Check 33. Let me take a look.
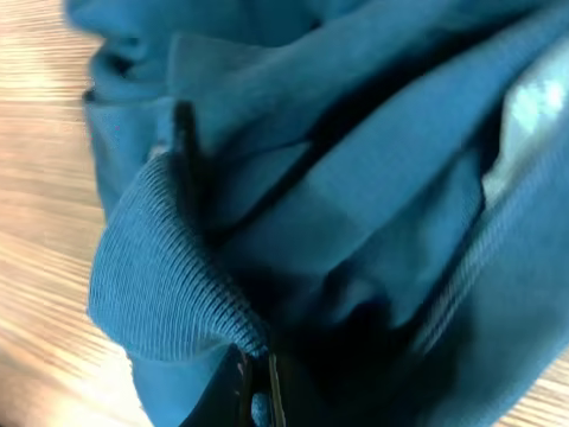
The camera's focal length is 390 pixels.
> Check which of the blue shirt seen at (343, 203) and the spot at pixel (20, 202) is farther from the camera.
the spot at pixel (20, 202)
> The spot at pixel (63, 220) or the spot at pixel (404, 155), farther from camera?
the spot at pixel (63, 220)
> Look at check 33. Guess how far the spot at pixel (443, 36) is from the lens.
approximately 6.4 inches
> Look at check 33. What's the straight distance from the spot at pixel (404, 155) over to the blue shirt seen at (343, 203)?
approximately 1.2 inches
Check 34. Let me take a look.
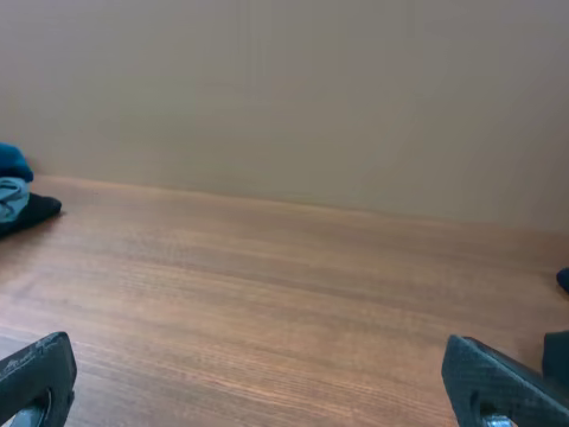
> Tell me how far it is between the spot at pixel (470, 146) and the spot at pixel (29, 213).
approximately 25.3 inches
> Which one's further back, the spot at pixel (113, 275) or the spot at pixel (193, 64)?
the spot at pixel (193, 64)
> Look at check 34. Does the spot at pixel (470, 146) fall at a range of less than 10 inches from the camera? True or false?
false
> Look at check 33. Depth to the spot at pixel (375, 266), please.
approximately 6.7 inches
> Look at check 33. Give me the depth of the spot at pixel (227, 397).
approximately 2.4 inches
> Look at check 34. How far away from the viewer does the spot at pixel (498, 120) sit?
approximately 20.6 inches
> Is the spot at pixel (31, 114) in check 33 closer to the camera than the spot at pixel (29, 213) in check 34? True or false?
true
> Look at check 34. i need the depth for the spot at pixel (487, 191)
approximately 22.4 inches
